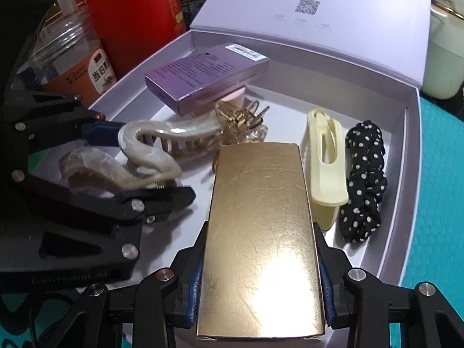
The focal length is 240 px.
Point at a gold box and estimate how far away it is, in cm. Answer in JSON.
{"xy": [260, 290], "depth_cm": 7.9}
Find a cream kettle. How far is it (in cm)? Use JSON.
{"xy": [448, 37], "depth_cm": 17.2}
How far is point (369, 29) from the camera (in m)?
0.166
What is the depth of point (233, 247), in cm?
9.0
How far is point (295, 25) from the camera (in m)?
0.183
